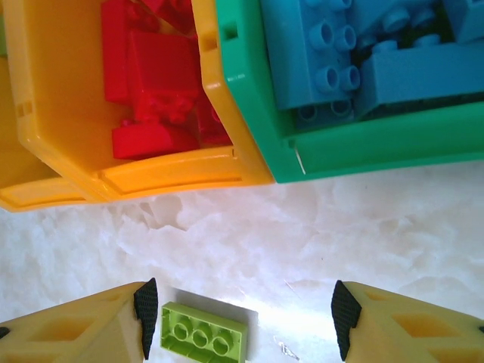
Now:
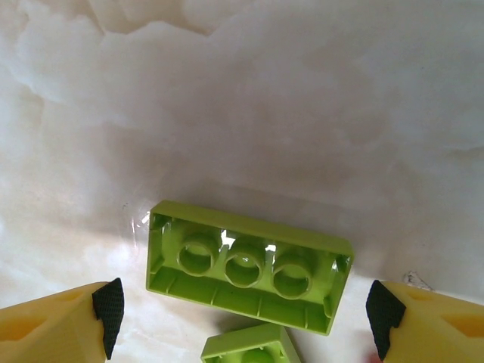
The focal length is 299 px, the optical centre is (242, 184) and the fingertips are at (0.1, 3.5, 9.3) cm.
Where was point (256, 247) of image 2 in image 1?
[206, 327]
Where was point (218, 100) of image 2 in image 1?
[191, 257]
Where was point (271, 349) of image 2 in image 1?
out of view
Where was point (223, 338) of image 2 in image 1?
out of view
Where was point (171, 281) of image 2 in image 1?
[171, 343]
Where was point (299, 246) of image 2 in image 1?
[222, 328]
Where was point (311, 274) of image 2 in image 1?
[229, 343]
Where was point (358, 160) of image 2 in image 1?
[248, 285]
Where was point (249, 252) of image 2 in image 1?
[202, 330]
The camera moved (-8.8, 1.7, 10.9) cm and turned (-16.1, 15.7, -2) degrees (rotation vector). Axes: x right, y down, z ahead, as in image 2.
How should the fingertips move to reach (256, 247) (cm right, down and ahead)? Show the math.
Match in image 1: (206, 327)
Lens distortion: small
Corrected for the turn = (206, 327) rotated by (16.1, -15.7, 2) degrees = (121, 237)
Shift in x = 121 - 256 = -135 px
Pixels from centre = 121 - 242 = -121 px
Depth = (focal length * move right - pixels from centre * move ahead) / shift = (299 * (-8.8) - (-121) * 10.9) / (-135) = (-2631.2 - (-1318.9)) / (-135) = -1312.3 / (-135) = 9.7 cm
Right of the camera = (x - centre x) * depth / focal length = (256 - 242) * 9.7 / 299 = 0.5 cm
Down from the camera = (y - centre y) * depth / focal length = (247 - 184) * 9.7 / 299 = 2.0 cm
Offset = (right, down, depth) - fingertips = (0.5, 2.0, 9.7) - (0.1, 3.5, 9.3) = (0.4, -1.5, 0.4) cm
Between the fingers? maybe
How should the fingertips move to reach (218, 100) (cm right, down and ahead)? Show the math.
Match in image 1: (191, 257)
Lens distortion: small
Corrected for the turn = (191, 257) rotated by (16.1, -15.7, 2) degrees = (101, 170)
Shift in x = 101 - 218 = -117 px
Pixels from centre = 101 - 242 = -141 px
Depth = (focal length * move right - pixels from centre * move ahead) / shift = (299 * (-8.8) - (-141) * 10.9) / (-117) = (-2631.2 - (-1536.9)) / (-117) = -1094.3 / (-117) = 9.4 cm
Right of the camera = (x - centre x) * depth / focal length = (218 - 242) * 9.4 / 299 = -0.8 cm
Down from the camera = (y - centre y) * depth / focal length = (100 - 184) * 9.4 / 299 = -2.6 cm
Offset = (right, down, depth) - fingertips = (-0.8, -2.6, 9.4) - (0.1, 3.5, 9.3) = (-0.9, -6.1, 0.1) cm
Between the fingers? no
